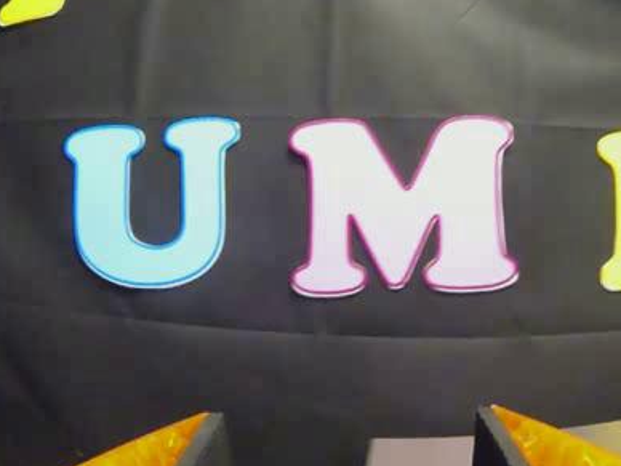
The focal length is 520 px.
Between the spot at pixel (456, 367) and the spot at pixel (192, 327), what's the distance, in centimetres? Roughly 32.2 cm.
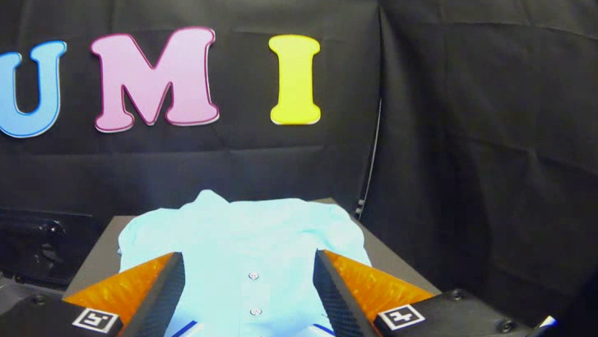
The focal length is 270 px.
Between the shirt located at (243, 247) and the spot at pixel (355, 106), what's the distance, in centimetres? Roughly 69.6 cm.
